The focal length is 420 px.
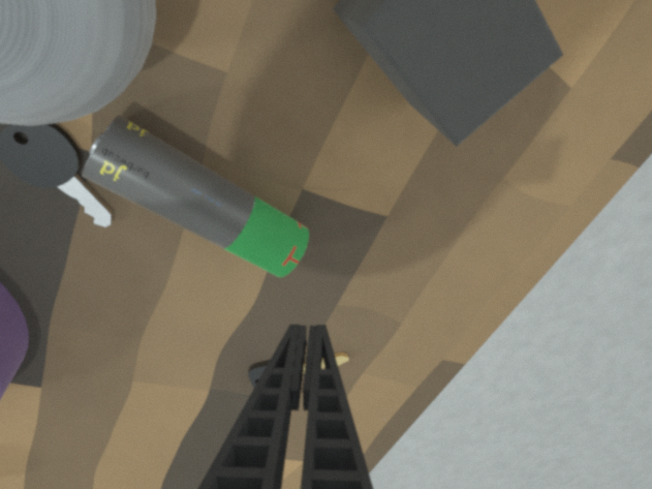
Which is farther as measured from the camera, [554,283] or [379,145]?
[554,283]

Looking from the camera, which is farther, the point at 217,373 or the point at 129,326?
the point at 217,373

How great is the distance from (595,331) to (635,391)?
1.938 feet

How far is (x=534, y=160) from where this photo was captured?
16.0 cm

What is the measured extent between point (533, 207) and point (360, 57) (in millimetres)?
96

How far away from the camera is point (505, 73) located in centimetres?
9.8

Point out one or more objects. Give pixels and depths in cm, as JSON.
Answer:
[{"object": "key", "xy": [50, 163], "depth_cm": 13.0}, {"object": "battery", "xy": [194, 197], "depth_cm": 12.6}, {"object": "block", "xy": [454, 52], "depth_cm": 9.4}]

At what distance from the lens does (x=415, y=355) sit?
21.4cm

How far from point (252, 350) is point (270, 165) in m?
0.093

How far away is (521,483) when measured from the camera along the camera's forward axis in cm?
230.9

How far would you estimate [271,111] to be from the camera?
0.442 ft

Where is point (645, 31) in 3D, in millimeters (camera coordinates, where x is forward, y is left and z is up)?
(138, -106, 70)

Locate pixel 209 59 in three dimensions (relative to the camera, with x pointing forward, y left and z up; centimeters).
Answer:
(12.4, 3.5, 5.5)

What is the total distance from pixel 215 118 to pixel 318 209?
4.9 centimetres

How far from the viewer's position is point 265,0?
0.385ft

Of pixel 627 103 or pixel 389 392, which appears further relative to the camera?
pixel 389 392

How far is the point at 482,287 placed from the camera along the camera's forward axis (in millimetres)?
194

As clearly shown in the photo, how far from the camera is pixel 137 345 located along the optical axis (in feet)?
0.598
